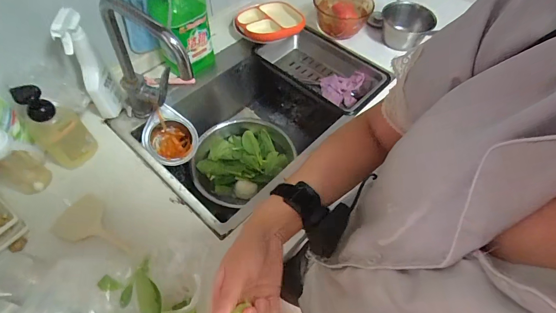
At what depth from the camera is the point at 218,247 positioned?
1.992ft

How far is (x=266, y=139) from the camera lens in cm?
95.3

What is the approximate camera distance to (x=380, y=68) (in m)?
0.888

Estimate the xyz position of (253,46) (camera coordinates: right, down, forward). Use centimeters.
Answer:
(-7.1, -32.1, 90.1)

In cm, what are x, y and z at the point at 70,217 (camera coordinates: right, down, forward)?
(-42.6, 12.6, 63.5)

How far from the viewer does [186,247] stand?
50.9cm

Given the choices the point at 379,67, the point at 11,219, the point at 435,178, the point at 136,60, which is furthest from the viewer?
the point at 379,67

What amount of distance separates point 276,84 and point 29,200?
28.49 inches

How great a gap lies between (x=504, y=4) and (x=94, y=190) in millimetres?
744

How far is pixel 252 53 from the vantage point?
900mm

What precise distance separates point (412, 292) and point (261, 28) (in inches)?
31.19

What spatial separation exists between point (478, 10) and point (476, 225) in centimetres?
18.1

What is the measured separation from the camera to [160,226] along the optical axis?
622 millimetres

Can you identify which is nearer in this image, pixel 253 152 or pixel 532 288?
pixel 532 288

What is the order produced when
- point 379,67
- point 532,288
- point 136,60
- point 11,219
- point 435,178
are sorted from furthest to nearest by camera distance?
point 379,67, point 136,60, point 11,219, point 435,178, point 532,288

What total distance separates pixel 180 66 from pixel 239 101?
1.639 ft

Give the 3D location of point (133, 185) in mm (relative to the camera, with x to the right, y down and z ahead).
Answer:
(-321, 64, 686)

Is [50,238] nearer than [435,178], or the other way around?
[435,178]

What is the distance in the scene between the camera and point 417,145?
0.846 ft

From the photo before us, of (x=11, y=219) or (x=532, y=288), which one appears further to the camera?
(x=11, y=219)

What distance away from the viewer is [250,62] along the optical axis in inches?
35.94

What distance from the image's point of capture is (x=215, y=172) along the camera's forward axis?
88.9 cm

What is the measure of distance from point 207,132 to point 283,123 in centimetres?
26.4
